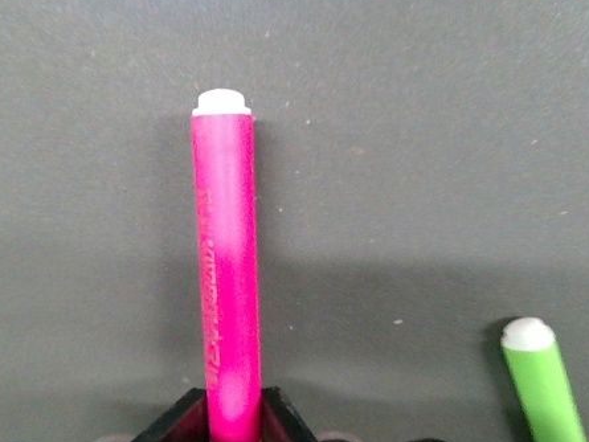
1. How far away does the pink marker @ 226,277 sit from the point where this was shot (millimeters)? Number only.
125
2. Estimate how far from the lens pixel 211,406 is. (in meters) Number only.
0.135
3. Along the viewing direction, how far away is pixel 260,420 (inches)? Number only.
5.5
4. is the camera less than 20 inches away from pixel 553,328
Yes
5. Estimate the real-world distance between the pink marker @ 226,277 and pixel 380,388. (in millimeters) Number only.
78
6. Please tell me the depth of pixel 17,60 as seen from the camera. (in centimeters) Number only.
14.8
